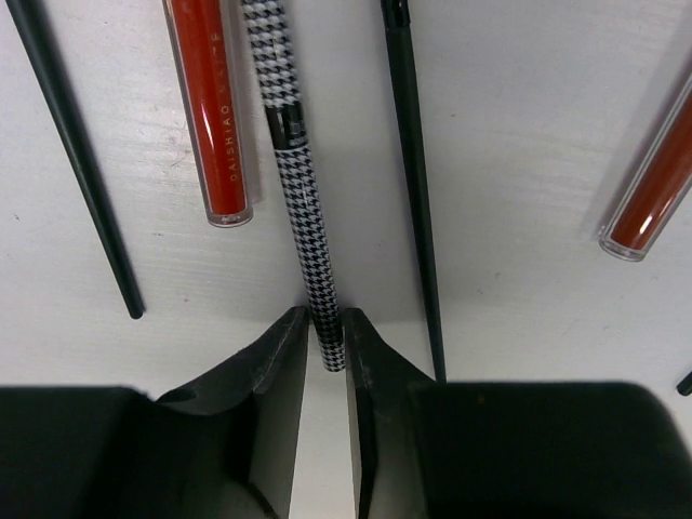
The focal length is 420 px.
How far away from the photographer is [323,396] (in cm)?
17.2

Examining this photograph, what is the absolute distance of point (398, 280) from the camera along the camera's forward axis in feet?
0.456

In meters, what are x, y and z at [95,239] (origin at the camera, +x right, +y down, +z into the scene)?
(-0.076, -0.008, 0.129)

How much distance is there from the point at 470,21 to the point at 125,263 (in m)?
0.119

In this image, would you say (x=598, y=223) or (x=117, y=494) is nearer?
(x=117, y=494)

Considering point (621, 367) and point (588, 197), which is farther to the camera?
point (621, 367)

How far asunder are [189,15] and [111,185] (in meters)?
0.055

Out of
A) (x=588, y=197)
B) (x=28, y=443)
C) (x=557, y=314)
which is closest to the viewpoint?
(x=28, y=443)

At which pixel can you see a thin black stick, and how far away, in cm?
[411,184], 11.7 cm

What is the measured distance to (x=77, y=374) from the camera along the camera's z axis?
0.536 ft

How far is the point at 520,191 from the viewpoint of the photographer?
12.2cm

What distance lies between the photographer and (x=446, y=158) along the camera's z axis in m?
0.116

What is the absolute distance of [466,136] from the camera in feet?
0.369

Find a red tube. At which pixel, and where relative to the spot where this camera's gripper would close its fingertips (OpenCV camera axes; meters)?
(212, 107), offset (-0.025, -0.054, -0.051)

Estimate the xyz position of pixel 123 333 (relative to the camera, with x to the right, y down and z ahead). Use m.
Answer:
(-0.078, 0.024, 0.151)

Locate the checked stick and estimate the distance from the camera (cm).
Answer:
[292, 162], 10.8 cm

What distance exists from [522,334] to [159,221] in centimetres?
13.0

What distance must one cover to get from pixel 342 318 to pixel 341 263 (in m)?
0.020

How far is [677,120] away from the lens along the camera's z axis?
0.347 ft

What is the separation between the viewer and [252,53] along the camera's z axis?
98 mm
